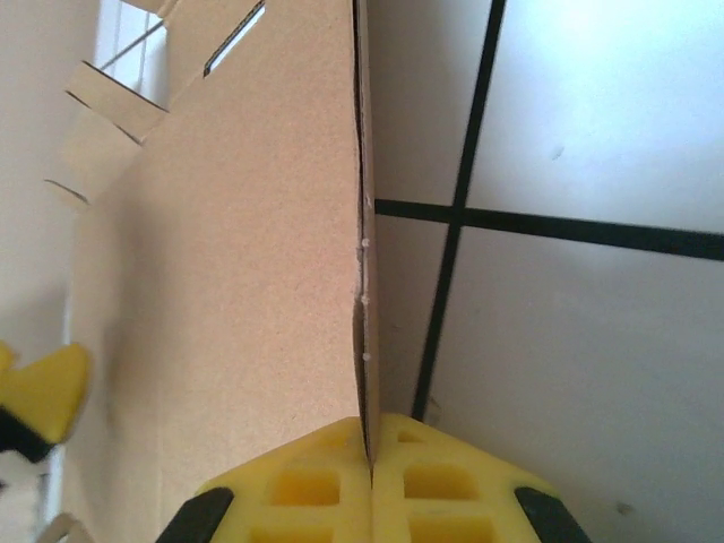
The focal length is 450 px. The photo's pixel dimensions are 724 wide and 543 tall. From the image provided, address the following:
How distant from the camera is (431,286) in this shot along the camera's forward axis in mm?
104

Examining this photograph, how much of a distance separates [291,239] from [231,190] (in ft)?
0.178

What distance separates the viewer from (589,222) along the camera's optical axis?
0.078 metres

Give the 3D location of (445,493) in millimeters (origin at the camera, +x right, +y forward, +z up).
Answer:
(14, 72, -35)

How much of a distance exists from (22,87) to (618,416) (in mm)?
623

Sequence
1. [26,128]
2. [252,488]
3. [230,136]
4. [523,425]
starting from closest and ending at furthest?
[252,488] → [523,425] → [230,136] → [26,128]

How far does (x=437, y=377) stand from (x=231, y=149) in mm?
136

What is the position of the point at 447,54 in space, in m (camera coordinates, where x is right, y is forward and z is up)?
(0.020, 0.104, 0.052)

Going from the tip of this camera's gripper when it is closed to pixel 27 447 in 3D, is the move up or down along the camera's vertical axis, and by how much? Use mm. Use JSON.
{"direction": "down", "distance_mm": 74}

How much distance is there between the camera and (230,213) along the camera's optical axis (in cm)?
18.4

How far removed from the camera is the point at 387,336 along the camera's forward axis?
0.374 ft

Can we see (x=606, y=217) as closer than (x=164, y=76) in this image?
Yes

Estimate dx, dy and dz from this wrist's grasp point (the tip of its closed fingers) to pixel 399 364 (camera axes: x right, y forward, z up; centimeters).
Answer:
(0.7, 1.7, 1.3)

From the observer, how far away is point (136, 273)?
0.288 metres

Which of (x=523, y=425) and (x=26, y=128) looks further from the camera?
(x=26, y=128)

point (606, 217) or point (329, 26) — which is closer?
point (606, 217)

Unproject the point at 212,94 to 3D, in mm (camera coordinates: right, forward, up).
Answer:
(-70, 208, 85)

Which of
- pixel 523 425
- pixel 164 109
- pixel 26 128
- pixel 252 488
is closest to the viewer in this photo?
pixel 252 488

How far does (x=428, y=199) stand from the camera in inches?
4.20

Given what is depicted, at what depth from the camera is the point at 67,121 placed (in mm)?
506

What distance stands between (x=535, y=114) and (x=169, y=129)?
0.226 metres

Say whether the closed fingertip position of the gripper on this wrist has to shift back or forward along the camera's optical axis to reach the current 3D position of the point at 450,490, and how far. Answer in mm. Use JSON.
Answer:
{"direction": "back", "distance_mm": 21}

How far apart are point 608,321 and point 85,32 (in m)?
0.628

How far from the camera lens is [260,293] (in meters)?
0.158

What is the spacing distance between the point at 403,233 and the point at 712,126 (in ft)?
0.208

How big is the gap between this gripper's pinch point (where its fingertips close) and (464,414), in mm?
21

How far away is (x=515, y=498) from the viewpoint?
60mm
